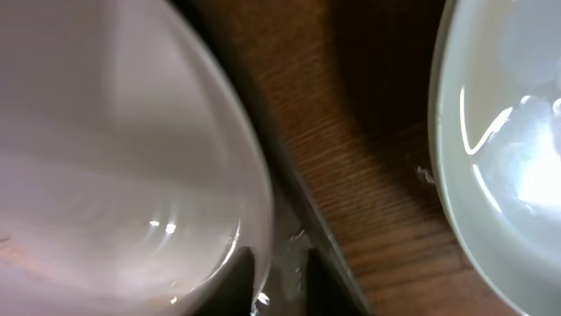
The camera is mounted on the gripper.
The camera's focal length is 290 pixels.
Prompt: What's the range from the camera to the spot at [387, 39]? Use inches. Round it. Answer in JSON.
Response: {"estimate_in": 4}

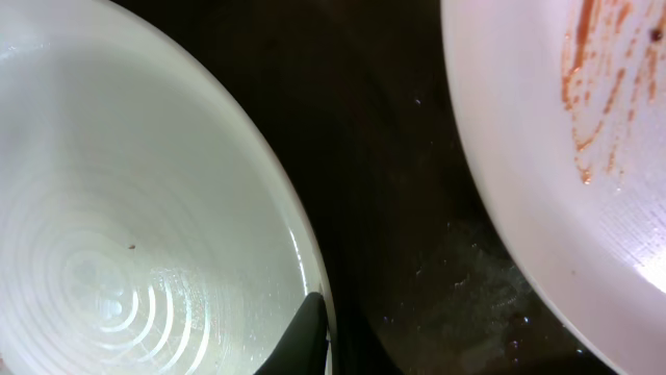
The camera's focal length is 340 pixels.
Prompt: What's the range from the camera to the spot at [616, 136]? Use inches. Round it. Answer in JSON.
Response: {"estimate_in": 3}

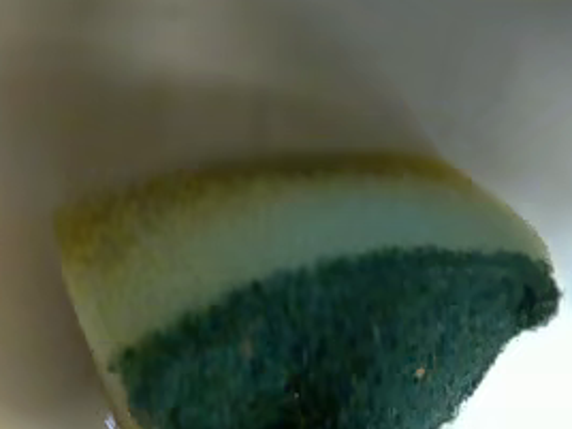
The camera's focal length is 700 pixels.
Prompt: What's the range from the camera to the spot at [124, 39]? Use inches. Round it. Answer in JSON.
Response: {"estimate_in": 3}

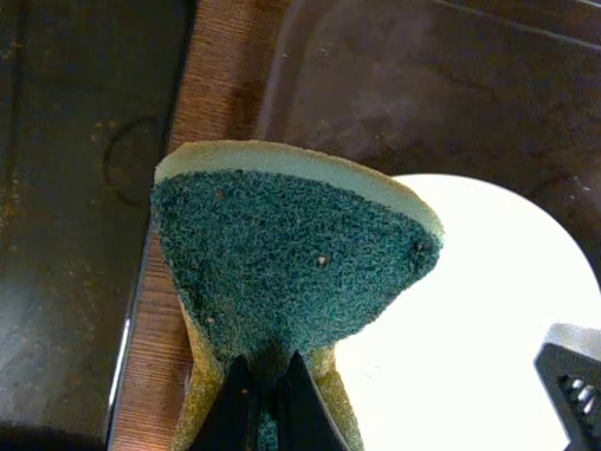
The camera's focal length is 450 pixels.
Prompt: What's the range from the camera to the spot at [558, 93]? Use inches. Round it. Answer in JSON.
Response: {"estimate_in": 8}

